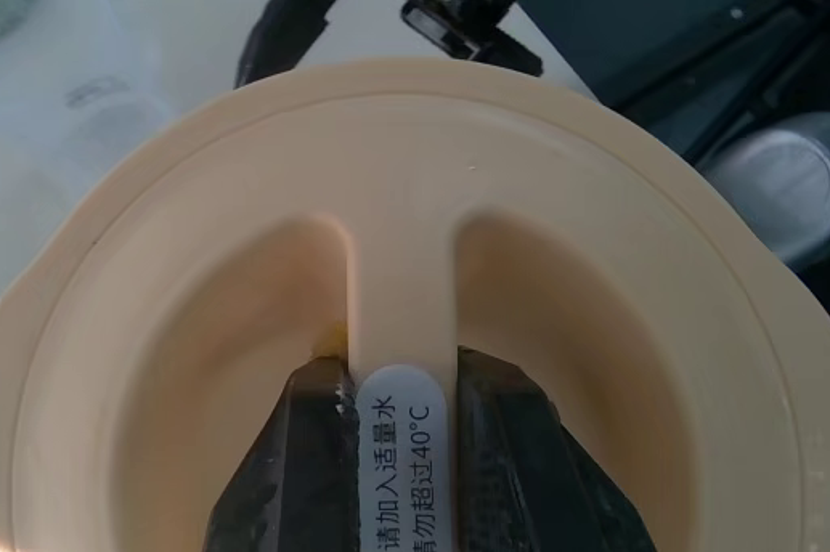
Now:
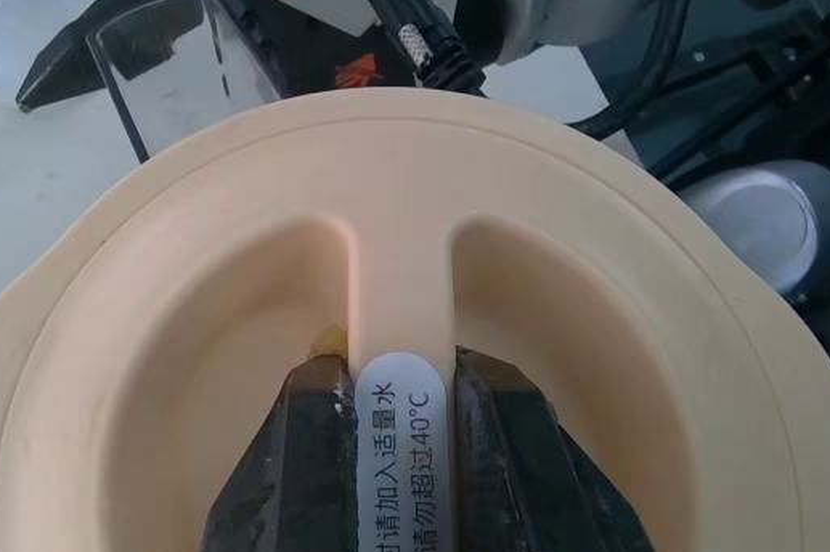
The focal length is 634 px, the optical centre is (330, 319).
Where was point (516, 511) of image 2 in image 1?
on the gripper
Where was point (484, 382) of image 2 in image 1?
on the gripper
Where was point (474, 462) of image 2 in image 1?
on the gripper
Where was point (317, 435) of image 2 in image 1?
on the gripper
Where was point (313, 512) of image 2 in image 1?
on the gripper
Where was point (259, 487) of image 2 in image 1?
on the gripper
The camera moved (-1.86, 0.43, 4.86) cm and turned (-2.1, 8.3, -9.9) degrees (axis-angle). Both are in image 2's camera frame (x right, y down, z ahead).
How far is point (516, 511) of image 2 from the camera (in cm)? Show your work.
Match in image 1: it moves with the camera, so can't triangulate
Depth: about 6.2 cm
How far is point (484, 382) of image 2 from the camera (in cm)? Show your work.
Match in image 1: it moves with the camera, so can't triangulate
Depth: about 7.9 cm
